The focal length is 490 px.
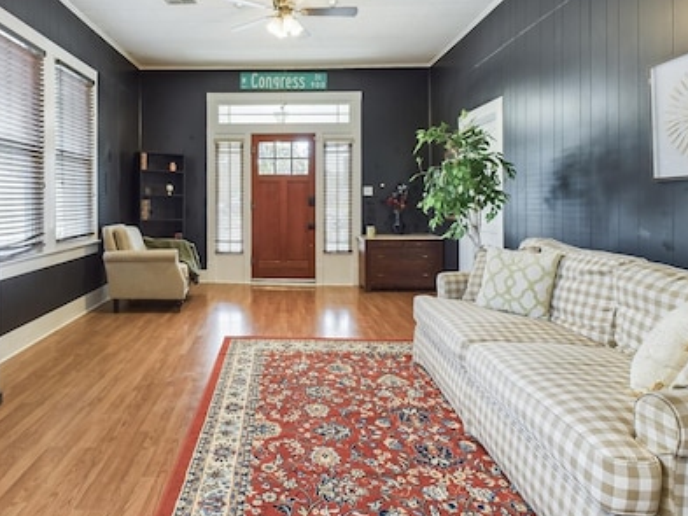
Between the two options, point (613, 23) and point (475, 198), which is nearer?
point (613, 23)

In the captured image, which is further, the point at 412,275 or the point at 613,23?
the point at 412,275

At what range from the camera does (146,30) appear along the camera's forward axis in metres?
4.94

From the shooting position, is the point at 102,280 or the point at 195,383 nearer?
the point at 195,383

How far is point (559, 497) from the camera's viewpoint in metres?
1.88

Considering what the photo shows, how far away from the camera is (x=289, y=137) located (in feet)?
22.5

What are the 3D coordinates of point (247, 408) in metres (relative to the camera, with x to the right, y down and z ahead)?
(-0.57, 0.84, 2.85)

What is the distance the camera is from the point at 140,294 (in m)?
4.95

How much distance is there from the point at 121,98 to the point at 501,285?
4952 mm

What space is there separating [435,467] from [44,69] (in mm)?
4100

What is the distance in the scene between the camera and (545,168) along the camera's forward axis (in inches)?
163

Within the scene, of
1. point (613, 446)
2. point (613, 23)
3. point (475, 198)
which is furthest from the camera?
point (475, 198)

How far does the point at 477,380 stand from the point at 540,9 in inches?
121

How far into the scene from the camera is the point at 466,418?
8.98 feet

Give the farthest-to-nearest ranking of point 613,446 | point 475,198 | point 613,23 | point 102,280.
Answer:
point 102,280 > point 475,198 > point 613,23 > point 613,446

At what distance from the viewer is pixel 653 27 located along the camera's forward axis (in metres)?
2.86

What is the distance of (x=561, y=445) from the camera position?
71.2 inches

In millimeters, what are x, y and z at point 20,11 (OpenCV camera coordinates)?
(-2530, -1931, 3302)

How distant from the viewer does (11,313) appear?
340cm

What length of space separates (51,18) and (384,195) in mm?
4693

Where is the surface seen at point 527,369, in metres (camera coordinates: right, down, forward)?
(0.72, 0.44, 2.23)

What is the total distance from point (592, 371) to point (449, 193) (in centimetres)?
209

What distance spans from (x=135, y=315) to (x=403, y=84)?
4.76 meters
